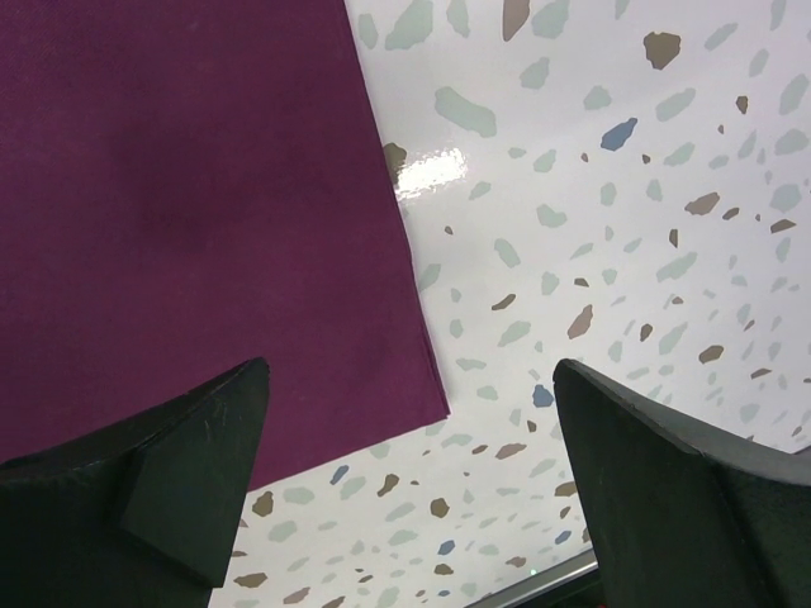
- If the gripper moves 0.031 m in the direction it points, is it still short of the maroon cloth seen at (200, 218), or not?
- yes
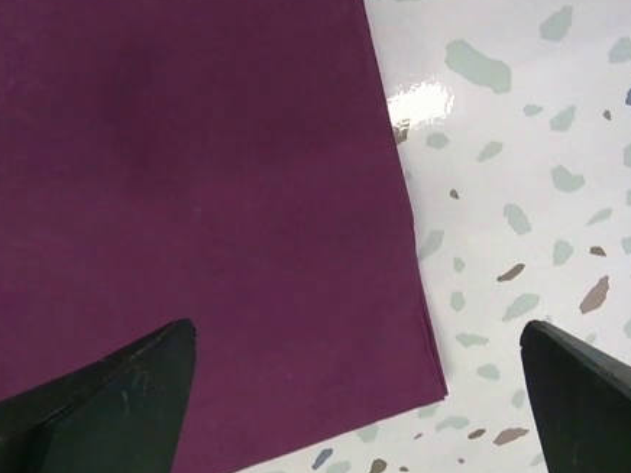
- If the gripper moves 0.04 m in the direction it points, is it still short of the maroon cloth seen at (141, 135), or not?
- yes
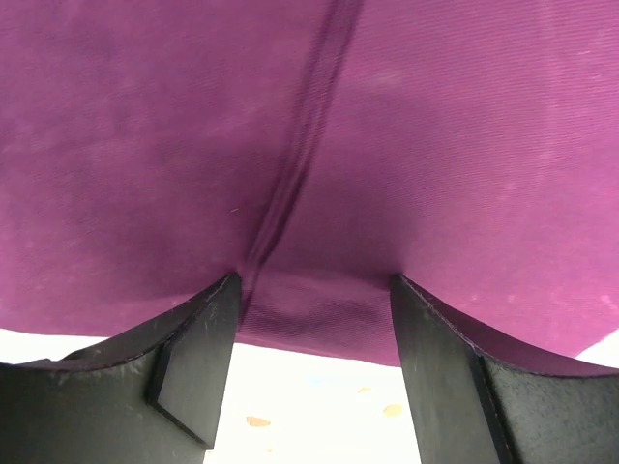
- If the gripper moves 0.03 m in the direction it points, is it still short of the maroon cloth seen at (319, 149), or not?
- no
